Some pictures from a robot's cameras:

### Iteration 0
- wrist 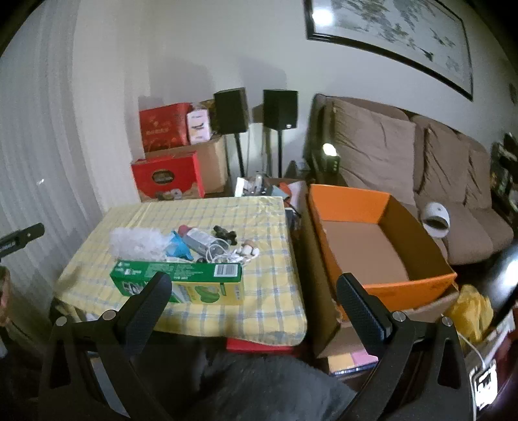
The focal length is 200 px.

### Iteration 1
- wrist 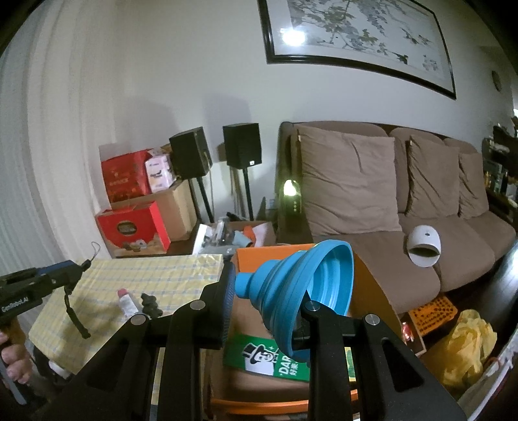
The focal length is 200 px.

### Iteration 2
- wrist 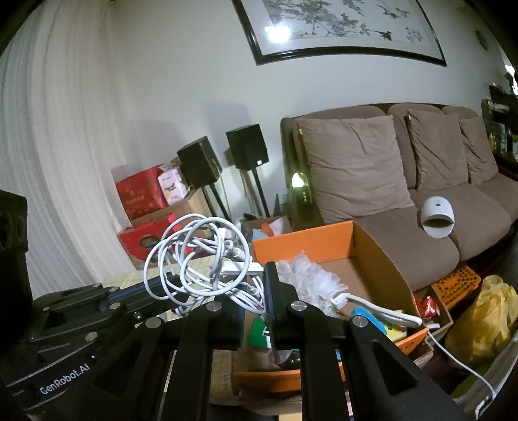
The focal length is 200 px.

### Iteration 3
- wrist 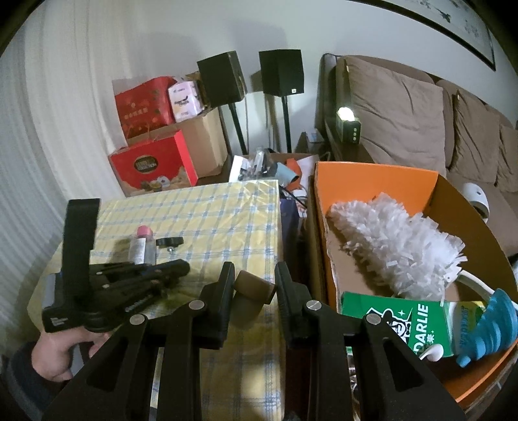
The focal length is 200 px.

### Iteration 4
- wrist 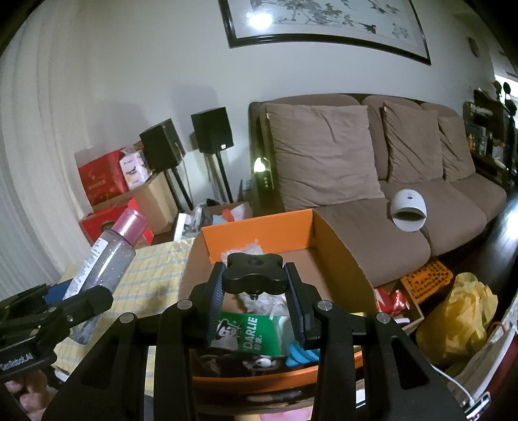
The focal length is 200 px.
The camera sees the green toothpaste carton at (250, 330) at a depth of 23 cm.
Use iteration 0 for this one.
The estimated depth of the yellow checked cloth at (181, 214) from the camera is 52 cm.
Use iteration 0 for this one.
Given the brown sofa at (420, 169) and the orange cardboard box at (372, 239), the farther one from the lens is the brown sofa.
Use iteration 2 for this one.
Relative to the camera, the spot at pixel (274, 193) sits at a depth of 129 cm.
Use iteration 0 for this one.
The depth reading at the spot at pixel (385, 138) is 84 cm.
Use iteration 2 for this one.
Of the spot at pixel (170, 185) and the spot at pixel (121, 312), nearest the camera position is the spot at pixel (121, 312).
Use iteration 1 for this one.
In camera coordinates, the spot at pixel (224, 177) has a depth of 121 cm.
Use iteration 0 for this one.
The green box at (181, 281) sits 26 cm from the camera.
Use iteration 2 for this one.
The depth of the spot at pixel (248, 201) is 132 cm.
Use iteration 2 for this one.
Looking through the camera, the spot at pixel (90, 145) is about 67 cm away.
